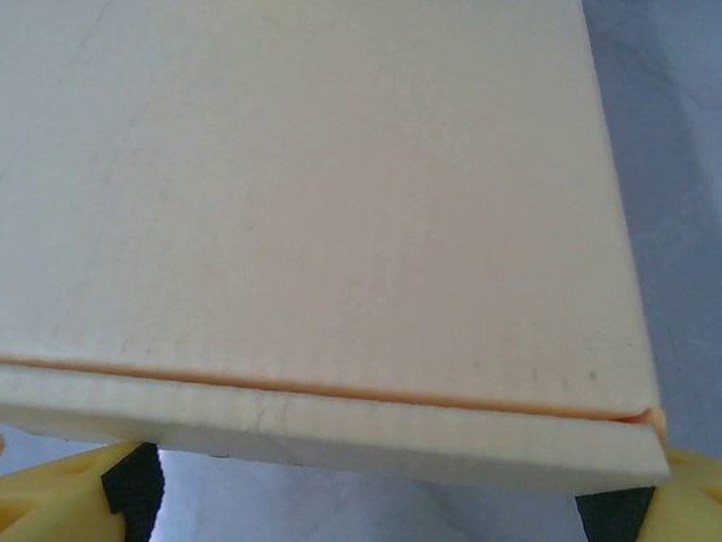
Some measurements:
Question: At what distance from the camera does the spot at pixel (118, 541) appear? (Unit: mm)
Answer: 78 millimetres.

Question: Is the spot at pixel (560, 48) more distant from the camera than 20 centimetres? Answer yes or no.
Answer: No.

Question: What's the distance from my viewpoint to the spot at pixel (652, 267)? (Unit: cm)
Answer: 16.5 centimetres.

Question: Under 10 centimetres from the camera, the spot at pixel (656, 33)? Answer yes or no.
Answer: No.

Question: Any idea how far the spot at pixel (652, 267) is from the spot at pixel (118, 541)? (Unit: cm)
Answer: 17.0 centimetres.

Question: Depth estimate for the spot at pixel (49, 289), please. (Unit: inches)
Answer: 3.0 inches.

